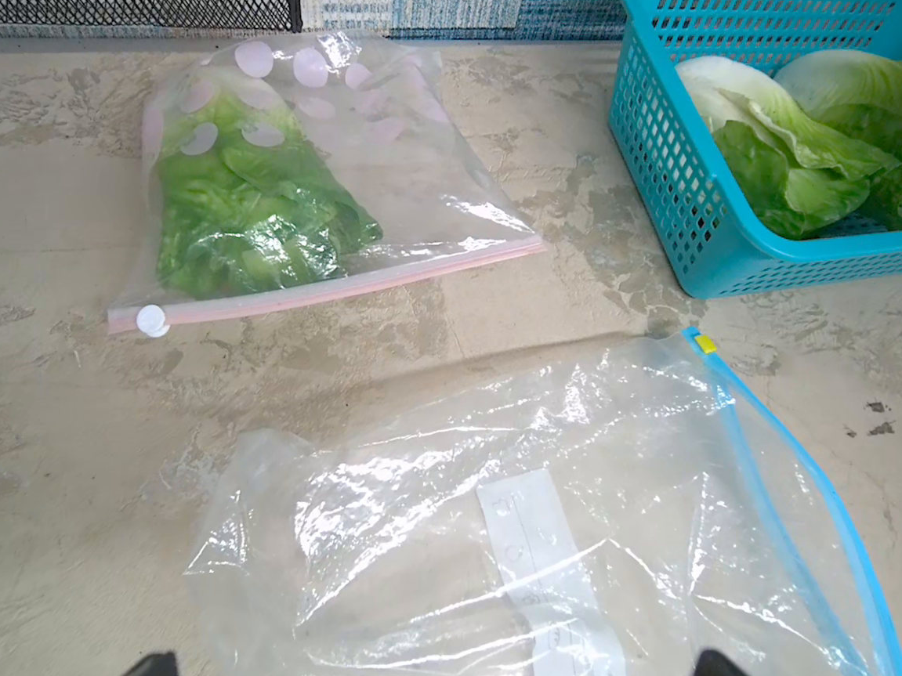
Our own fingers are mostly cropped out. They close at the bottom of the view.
the white label camera distance: 31.3 cm.
sideways alignment to the white label: Right by 7.0 cm.
